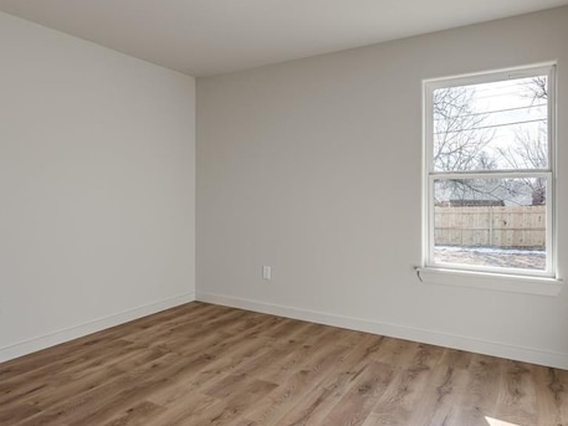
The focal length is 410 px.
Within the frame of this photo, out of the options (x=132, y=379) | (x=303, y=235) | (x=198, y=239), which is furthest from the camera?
(x=198, y=239)

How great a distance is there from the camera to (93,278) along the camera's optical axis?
3.77 meters

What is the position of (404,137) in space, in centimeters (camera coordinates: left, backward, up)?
(-103, -348, 65)

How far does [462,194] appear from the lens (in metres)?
3.32

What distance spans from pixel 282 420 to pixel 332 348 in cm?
113

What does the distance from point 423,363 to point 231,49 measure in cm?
309

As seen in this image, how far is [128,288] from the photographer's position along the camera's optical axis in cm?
410

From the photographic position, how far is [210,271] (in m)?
4.77

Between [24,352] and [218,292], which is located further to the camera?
[218,292]

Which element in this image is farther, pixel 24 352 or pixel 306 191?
pixel 306 191

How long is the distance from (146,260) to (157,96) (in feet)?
5.62

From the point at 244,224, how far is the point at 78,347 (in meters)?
1.90

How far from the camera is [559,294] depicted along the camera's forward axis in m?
2.91

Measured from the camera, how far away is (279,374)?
2916 millimetres

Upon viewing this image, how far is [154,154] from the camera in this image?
4323 millimetres

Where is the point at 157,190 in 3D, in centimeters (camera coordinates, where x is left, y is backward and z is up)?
(133, -437, 24)

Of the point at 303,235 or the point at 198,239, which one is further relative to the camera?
the point at 198,239

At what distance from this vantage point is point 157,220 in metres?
4.40

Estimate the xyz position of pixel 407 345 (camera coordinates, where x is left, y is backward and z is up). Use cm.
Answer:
(-101, -341, -109)

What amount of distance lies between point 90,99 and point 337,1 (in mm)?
2306

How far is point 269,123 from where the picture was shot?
14.0ft

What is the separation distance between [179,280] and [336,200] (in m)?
2.04

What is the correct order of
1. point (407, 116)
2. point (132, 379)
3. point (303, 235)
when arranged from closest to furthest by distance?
point (132, 379) → point (407, 116) → point (303, 235)
